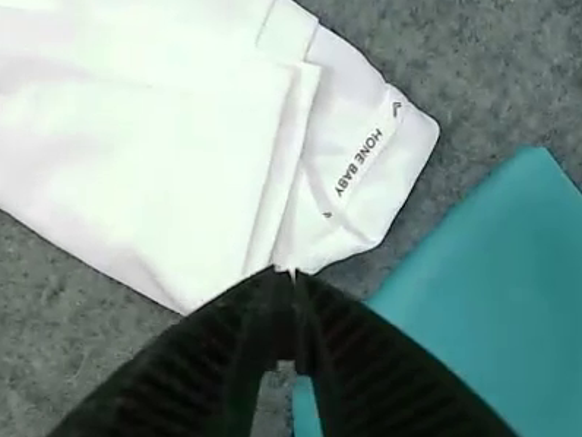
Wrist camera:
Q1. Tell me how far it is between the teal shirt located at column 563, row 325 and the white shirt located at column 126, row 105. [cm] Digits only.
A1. 18.0

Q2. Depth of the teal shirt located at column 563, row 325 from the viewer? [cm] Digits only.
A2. 24.7

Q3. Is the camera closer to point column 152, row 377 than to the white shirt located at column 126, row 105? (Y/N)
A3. Y

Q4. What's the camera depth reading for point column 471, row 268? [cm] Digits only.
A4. 24.0

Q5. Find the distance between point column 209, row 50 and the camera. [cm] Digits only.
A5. 23.5

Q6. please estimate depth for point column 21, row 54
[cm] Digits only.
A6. 22.7

